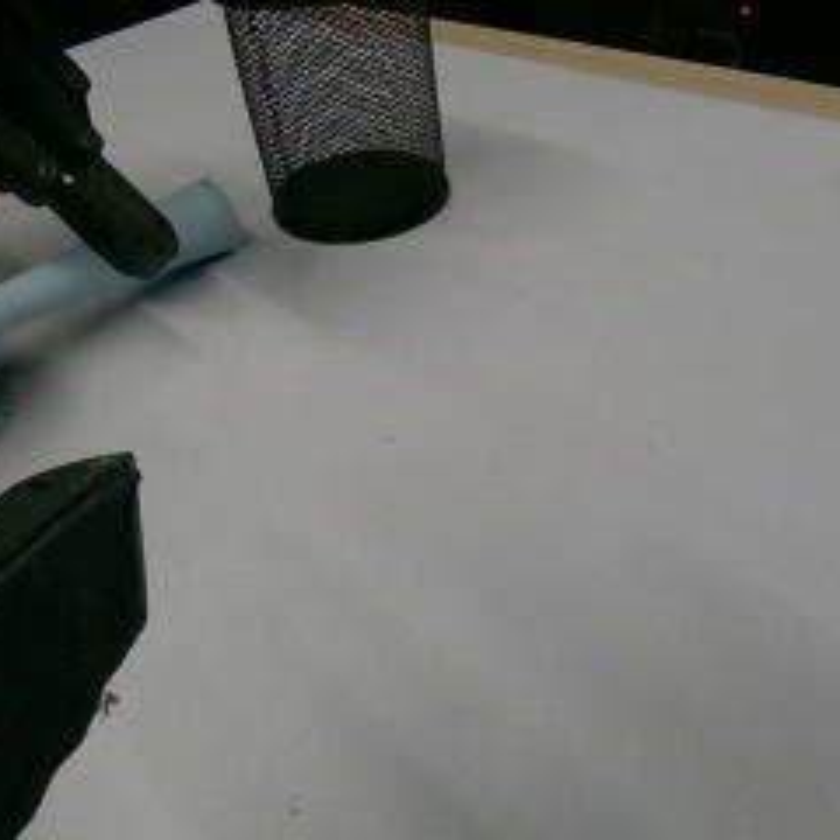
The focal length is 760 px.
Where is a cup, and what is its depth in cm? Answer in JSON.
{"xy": [330, 57], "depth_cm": 28.0}
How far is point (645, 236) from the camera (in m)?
0.305
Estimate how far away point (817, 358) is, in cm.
24.0
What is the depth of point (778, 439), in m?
0.217
